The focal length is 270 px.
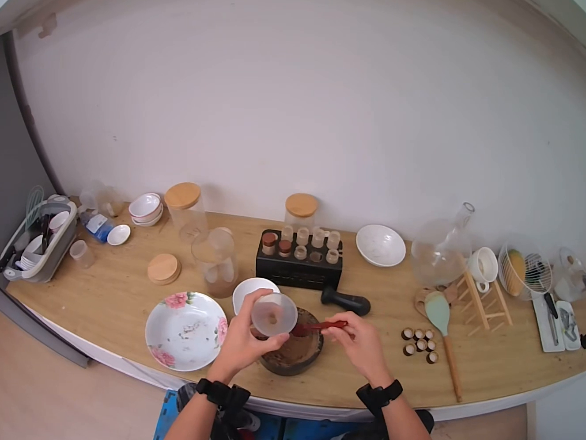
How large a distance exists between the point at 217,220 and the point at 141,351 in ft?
1.431

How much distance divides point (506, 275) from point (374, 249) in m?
0.502

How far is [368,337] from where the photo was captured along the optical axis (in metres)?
0.387

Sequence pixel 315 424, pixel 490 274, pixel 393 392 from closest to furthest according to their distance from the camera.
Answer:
pixel 393 392
pixel 490 274
pixel 315 424

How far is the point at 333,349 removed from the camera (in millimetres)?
546

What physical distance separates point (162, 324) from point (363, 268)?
555 millimetres

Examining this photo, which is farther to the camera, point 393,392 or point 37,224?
point 37,224

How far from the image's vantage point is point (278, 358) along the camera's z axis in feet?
1.569

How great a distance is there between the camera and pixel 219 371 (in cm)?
35.3

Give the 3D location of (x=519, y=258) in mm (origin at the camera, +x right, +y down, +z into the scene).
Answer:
(768, 113, 674)

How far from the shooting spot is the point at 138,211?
75.8 centimetres

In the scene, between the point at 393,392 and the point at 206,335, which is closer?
the point at 393,392

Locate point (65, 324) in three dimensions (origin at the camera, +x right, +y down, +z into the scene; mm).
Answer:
(-636, 280, 516)

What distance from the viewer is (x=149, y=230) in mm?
794

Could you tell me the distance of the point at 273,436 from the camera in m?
0.847

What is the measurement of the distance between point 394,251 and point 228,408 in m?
0.593

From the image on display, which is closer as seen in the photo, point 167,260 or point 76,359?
point 167,260

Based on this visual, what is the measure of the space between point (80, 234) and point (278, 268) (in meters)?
0.716

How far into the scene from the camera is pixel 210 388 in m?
0.329

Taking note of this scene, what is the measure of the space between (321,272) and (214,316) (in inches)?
10.73

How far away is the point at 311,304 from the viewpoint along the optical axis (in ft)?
2.118

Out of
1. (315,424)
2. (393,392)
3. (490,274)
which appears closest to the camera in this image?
(393,392)

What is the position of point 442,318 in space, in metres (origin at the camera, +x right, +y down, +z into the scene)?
(0.397, 0.251, 0.603)
